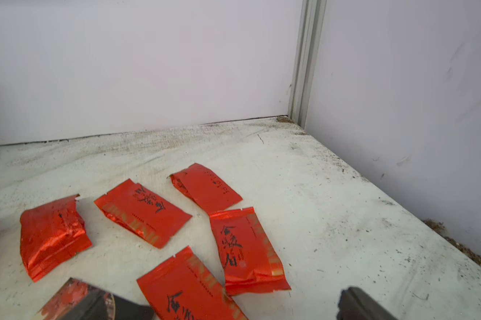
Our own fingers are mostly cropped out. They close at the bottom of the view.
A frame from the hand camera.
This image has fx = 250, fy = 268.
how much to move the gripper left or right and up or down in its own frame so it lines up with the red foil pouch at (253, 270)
The alignment correction needed for the red foil pouch at (253, 270) in the gripper's own frame is 1.1 in to the right and 3.4 in down.
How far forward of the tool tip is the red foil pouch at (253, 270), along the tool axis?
In the gripper's forward direction, the gap from the tips to the red foil pouch at (253, 270) measures 3.6 in.
